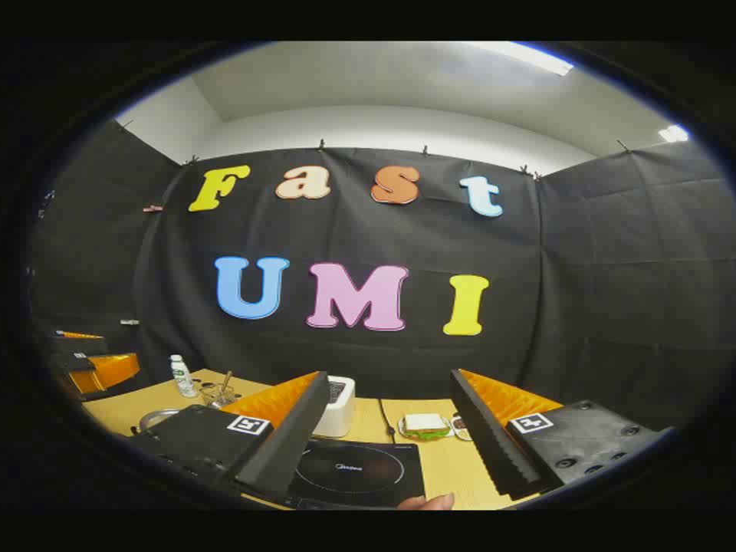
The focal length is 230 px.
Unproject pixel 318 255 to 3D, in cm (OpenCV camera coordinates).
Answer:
(-18.7, -8.8, 86.2)

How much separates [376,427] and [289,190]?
3.464ft

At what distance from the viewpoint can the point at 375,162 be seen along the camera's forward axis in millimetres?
889

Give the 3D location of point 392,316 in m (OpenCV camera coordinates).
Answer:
(0.085, 0.162, 0.818)

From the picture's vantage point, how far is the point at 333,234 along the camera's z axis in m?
0.867

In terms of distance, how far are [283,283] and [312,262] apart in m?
0.146

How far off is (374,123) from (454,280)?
1022mm

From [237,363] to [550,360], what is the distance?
4.435ft

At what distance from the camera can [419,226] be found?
854 mm

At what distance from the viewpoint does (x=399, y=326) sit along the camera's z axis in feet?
2.668

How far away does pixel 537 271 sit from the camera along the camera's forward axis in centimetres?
80.6

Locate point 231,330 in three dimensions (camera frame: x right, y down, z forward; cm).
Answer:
(-59.3, 24.6, 83.0)

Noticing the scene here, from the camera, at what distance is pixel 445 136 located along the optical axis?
3.022 ft

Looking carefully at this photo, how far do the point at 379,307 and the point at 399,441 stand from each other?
524 millimetres

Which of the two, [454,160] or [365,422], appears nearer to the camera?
[365,422]

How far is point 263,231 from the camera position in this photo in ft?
2.891

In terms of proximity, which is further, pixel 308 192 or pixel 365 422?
pixel 308 192

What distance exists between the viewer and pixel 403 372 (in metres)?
0.794

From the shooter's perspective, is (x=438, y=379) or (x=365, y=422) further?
(x=438, y=379)

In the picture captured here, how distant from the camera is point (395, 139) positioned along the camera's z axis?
94.2 centimetres

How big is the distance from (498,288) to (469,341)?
26.5 cm
